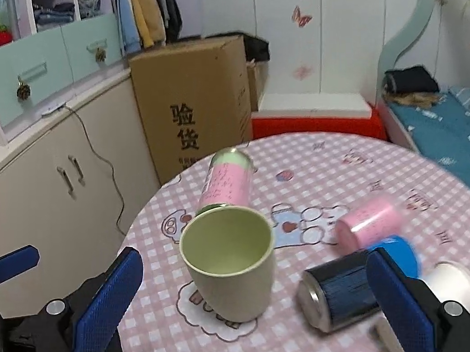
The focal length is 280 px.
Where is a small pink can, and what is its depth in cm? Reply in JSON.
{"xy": [369, 219], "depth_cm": 28.9}
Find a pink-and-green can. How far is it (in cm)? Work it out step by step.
Position in the image: (226, 182)
Edges: (206, 178), (250, 184)
Size in pixels = √((250 − 206)² + (184 − 178)²) = 44 px
Actual size ≈ 5.8 cm
Depth = focal length × actual size / size in pixels = 280 × 5.8 / 44 = 36.9 cm
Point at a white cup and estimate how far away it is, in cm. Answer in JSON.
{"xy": [453, 282], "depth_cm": 18.9}
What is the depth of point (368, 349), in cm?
21.3
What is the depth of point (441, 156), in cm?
95.4
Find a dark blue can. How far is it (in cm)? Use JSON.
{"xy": [347, 292], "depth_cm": 21.3}
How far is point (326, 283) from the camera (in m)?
0.219
